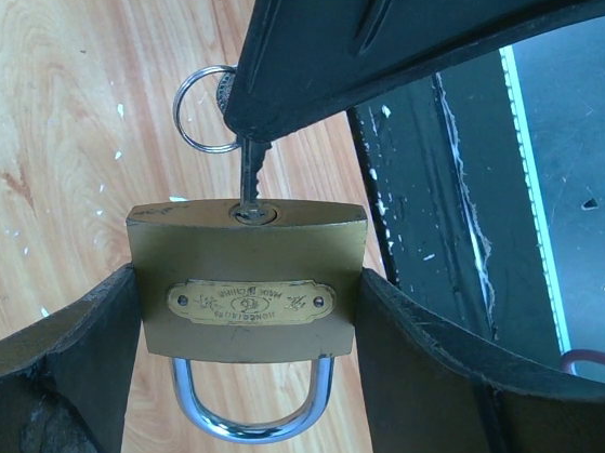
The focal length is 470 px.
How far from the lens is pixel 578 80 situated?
0.368 meters

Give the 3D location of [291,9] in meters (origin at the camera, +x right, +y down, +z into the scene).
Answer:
(-0.002, -0.045, 0.096)

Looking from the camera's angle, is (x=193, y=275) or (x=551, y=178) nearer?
(x=193, y=275)

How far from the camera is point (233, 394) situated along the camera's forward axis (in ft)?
0.968

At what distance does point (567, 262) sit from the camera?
1.230 feet

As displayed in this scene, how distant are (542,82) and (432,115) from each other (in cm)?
9.5

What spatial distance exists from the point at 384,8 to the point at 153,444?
27.9cm

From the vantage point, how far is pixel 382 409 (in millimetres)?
115

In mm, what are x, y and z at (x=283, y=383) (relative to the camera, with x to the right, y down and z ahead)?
(-13, 102, 306)

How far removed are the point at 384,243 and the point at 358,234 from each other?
19.9cm

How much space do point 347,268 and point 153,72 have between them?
194 mm

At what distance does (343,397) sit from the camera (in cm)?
32.2

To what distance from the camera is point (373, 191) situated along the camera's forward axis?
0.320 meters

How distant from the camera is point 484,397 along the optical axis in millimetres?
67

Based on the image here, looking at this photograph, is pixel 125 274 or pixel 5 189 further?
pixel 5 189

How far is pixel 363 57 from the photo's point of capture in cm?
10.1

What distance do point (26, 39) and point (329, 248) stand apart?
0.223 m

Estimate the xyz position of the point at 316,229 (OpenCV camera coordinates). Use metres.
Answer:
(0.003, 0.001, 0.127)

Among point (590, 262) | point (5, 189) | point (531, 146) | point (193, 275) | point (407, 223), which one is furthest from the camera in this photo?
point (590, 262)

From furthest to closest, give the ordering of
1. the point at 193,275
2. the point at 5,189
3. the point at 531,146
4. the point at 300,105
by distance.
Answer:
1. the point at 531,146
2. the point at 5,189
3. the point at 193,275
4. the point at 300,105

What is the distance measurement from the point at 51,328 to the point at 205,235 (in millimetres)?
46

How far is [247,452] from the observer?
30.1 centimetres

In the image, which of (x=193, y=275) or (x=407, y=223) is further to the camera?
(x=407, y=223)
